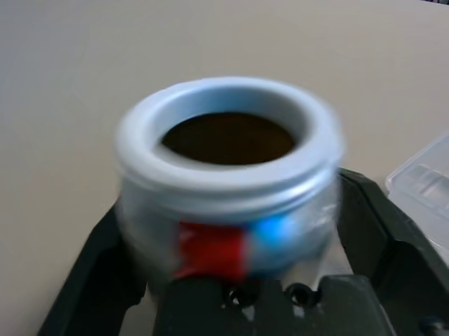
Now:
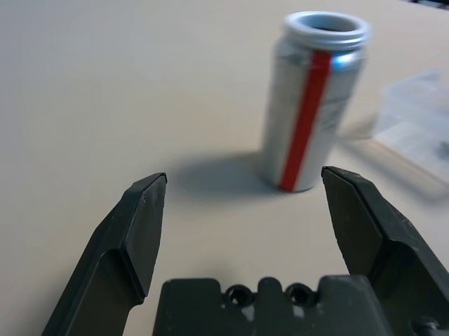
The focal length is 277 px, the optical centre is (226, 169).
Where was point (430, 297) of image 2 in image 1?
on the gripper
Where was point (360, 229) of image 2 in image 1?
on the gripper
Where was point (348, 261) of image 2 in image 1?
on the gripper
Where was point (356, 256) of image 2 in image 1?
on the gripper
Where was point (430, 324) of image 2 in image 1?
on the gripper
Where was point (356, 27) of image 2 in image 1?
[301, 127]
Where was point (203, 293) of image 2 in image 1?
on the gripper
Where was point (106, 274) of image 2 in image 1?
on the gripper
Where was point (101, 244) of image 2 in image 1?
on the gripper
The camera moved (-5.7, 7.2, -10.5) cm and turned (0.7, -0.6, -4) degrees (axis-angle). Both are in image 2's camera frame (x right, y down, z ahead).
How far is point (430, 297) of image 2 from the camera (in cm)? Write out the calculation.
Match in image 1: it moves with the camera, so can't triangulate
Depth by eye ≈ 6.5 cm
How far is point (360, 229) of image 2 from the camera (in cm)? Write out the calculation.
Match in image 1: it moves with the camera, so can't triangulate
Depth by eye ≈ 9.0 cm
